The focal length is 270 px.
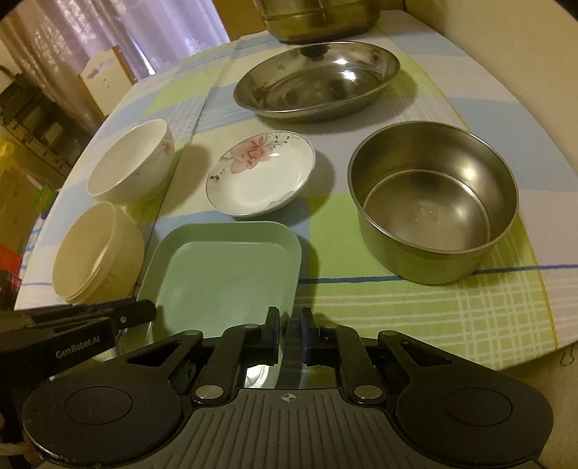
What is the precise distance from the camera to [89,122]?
165.4 centimetres

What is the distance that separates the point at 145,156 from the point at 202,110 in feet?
0.458

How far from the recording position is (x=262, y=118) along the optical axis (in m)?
0.312

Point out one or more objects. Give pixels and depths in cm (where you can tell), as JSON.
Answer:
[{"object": "pale green square plate", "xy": [224, 274], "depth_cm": 19.0}, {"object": "plate stand stacked cream bowls", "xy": [97, 252]}]

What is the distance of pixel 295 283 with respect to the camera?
0.175 m

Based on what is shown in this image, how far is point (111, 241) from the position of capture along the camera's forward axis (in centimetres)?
20.5

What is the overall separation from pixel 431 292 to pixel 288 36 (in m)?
0.533

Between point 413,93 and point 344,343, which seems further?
point 413,93

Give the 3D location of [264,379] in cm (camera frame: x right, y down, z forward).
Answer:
(-1.4, 8.1, 15.3)

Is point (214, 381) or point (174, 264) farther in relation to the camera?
point (174, 264)

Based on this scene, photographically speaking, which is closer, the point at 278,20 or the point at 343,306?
the point at 343,306

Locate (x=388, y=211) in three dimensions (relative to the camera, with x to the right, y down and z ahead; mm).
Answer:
(77, -29, 195)

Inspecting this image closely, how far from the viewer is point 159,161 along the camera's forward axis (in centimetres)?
25.4

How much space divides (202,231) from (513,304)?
0.785 feet

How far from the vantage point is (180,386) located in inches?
2.49

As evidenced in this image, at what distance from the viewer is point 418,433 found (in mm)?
40

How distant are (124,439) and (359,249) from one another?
179mm

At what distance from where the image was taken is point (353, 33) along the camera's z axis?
39.1 cm
